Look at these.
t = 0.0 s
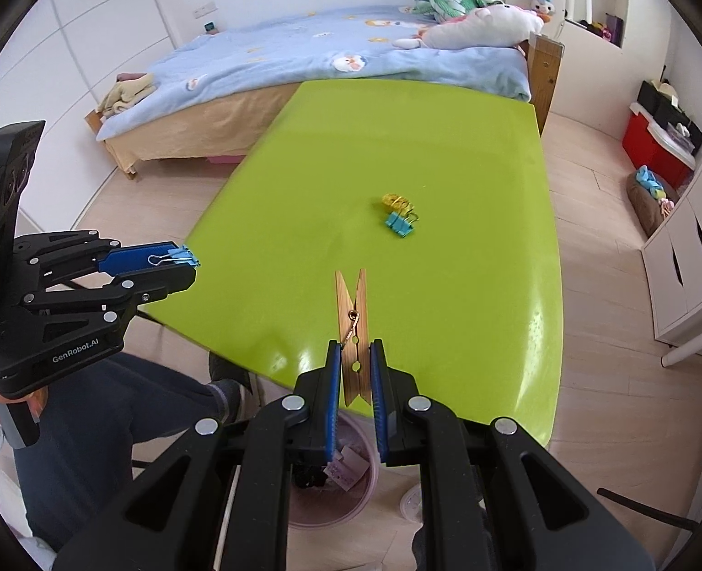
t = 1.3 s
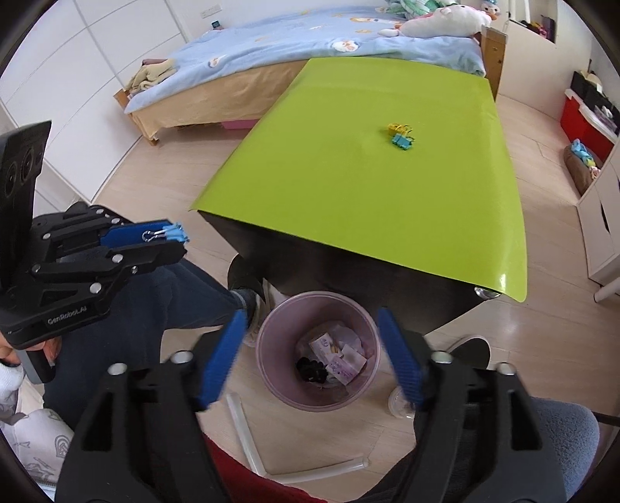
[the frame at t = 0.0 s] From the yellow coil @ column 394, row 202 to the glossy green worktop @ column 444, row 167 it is 4.1 in.
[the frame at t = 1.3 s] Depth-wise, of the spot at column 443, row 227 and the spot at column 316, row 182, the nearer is the spot at column 443, row 227.
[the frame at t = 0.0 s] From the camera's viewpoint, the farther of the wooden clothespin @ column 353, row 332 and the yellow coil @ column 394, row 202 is the yellow coil.
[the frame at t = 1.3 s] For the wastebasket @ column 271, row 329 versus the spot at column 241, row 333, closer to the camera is the spot at column 241, row 333.
